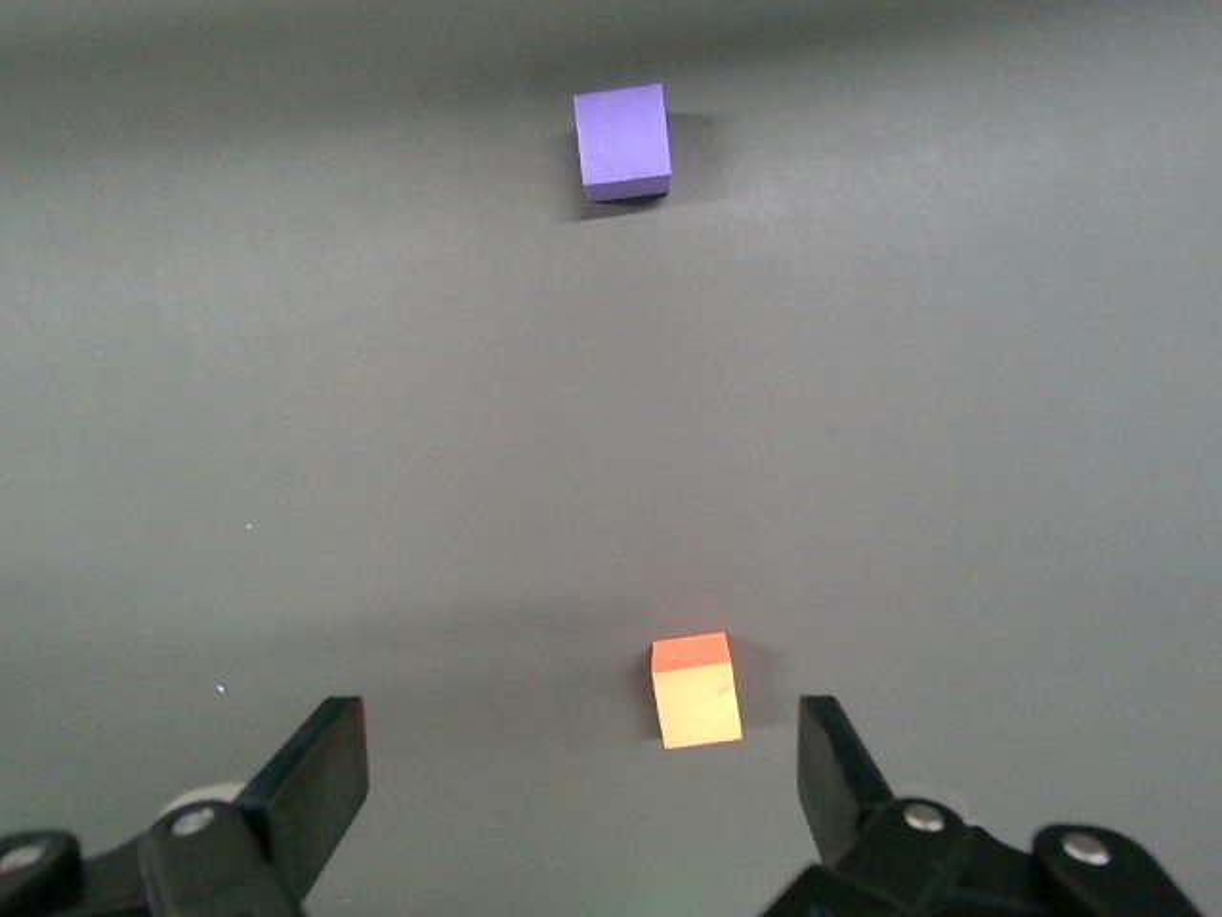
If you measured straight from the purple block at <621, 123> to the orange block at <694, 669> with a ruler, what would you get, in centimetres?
40.7 cm

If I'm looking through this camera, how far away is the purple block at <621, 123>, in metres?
0.514 m

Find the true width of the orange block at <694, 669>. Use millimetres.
63 mm

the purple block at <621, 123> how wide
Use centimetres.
6.3 cm

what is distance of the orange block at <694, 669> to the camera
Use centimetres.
57.6 cm

